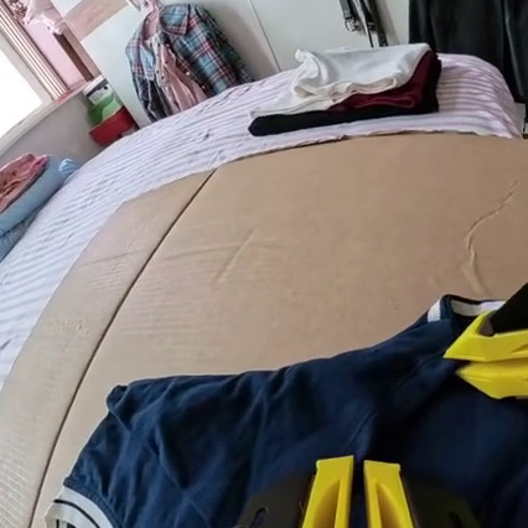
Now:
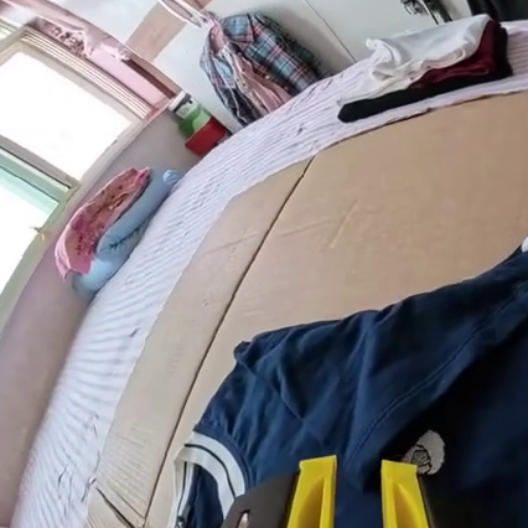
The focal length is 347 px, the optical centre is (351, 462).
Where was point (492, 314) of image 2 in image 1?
[392, 388]
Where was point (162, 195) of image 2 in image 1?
[54, 186]
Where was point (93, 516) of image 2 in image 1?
out of view
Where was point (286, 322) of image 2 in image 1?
[166, 370]
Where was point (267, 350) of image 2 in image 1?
[144, 403]
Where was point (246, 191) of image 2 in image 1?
[138, 197]
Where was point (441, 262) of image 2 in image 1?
[340, 316]
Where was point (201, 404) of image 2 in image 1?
[72, 453]
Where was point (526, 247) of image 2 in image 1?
[432, 316]
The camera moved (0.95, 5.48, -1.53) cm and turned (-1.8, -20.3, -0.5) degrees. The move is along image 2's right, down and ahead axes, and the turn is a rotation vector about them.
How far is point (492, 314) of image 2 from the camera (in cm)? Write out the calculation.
In image 1: (392, 388)
Lens distortion: too large to triangulate
Estimated depth ≈ 25.1 cm
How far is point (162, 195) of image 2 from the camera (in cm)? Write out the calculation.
In image 1: (54, 186)
Lens distortion: too large to triangulate
Estimated depth ≈ 157.5 cm
